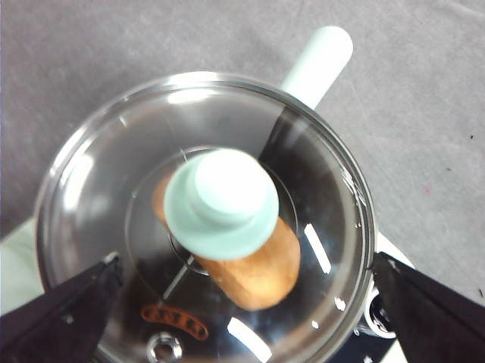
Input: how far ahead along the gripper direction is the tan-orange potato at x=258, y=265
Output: 1.5 in.
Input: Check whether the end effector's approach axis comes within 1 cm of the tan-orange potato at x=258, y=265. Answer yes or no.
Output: No.
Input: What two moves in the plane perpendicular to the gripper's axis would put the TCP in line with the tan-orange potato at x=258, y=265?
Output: Right by 0.1 in, down by 1.0 in.
